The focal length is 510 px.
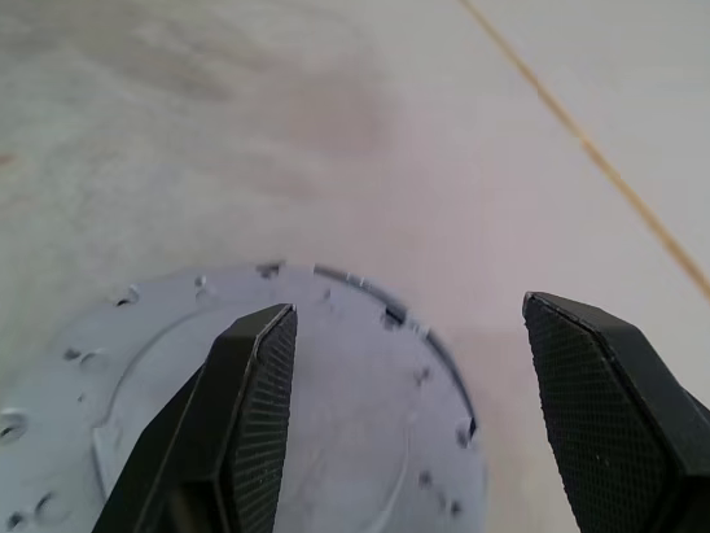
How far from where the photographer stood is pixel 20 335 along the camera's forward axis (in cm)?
14.5

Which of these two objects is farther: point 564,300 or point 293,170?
point 293,170

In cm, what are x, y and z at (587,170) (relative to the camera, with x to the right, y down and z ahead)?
(10.5, -4.3, 23.0)

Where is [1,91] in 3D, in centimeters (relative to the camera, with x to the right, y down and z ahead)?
(-14.1, -7.0, 20.7)

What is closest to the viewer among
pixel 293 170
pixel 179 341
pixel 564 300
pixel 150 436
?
pixel 150 436

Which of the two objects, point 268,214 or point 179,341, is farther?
point 268,214

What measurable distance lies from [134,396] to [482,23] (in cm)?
28.9

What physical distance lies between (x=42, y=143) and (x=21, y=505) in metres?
0.141

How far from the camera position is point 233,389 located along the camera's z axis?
0.068 m

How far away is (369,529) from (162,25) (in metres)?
0.250

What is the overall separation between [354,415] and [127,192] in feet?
0.399

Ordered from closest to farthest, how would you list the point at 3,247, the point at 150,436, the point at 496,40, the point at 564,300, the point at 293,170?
the point at 150,436 → the point at 564,300 → the point at 3,247 → the point at 293,170 → the point at 496,40

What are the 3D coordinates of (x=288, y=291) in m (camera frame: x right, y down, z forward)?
(-0.017, 0.006, 0.135)

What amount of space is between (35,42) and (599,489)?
273 millimetres

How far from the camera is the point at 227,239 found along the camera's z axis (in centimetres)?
17.8

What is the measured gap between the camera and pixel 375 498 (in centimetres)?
10.7

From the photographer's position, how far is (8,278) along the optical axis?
6.11 inches

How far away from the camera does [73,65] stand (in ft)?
0.738

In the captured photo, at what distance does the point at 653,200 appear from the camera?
0.223 meters

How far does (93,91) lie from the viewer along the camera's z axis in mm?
216

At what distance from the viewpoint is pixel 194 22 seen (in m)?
0.262

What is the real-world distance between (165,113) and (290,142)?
53 millimetres

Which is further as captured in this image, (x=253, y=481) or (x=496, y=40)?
(x=496, y=40)
